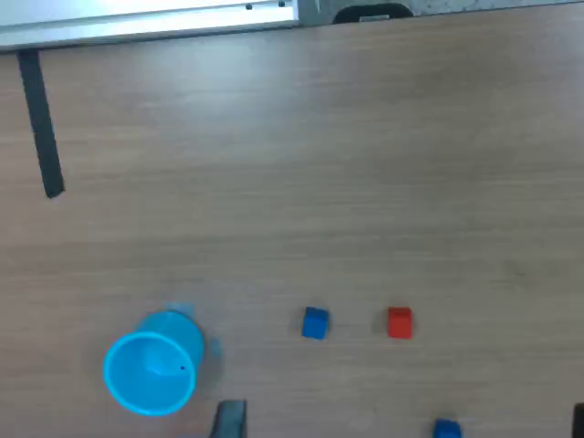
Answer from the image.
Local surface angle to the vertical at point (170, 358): 90 deg
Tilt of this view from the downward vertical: 16 deg
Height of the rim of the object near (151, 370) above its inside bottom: 2.8 in
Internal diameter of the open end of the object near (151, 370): 3.6 in
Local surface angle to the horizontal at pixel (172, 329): 83 deg
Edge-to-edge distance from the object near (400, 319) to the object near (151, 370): 8.1 in
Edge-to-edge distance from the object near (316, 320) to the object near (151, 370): 4.4 in
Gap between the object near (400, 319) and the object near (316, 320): 2.5 in
